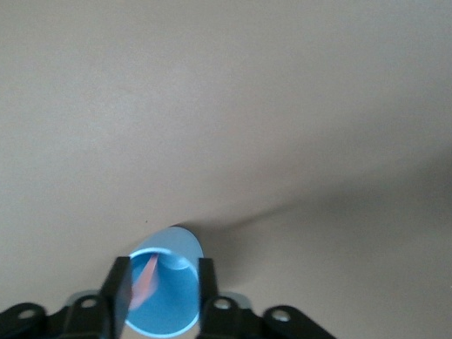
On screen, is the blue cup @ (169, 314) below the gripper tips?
Yes.

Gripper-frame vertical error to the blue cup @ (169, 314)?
Down: 3.8 in.

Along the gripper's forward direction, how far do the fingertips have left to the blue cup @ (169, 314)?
4.9 in.

